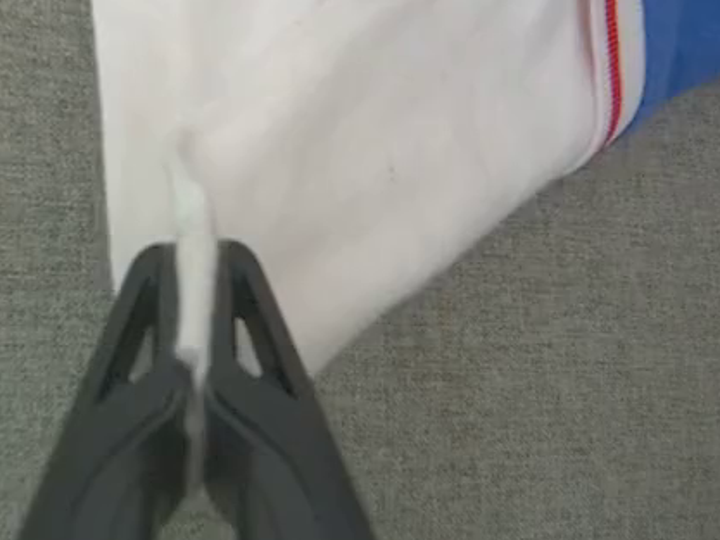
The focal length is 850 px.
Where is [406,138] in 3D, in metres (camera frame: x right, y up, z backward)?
(0.007, 0.021, -0.136)

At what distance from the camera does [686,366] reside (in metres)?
0.214

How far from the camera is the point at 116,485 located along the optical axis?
2.77 inches

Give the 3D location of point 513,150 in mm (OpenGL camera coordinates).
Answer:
(26, 21, -152)

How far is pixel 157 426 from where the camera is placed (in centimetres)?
7.6

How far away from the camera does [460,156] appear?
0.471 feet

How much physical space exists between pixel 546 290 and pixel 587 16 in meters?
0.064

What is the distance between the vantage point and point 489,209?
150 mm

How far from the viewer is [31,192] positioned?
14.6 centimetres

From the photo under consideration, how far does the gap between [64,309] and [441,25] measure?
0.265ft

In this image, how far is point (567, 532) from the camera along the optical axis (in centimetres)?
19.3

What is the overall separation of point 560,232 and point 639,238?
0.023m

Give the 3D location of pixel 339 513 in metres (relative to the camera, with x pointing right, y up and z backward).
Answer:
(-0.002, -0.019, -0.070)

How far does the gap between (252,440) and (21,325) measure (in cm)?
8.5

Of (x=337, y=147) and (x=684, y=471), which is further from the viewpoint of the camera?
(x=684, y=471)

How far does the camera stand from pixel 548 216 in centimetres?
20.0

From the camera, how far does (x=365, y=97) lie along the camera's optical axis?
0.129 meters

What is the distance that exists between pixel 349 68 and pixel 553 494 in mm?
108

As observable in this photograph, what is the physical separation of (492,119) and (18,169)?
8.3cm
